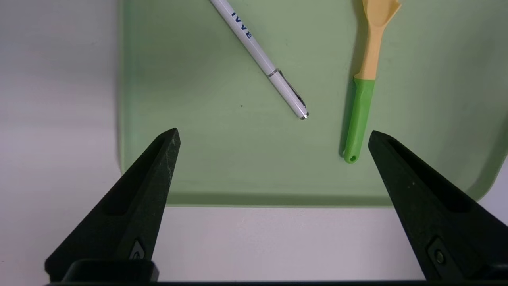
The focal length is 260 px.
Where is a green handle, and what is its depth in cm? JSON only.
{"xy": [364, 84], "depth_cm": 21.1}
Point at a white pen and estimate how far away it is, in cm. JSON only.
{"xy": [274, 74], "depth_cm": 19.9}
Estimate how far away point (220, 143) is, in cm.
21.5
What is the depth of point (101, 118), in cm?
19.0
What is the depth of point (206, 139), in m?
0.212
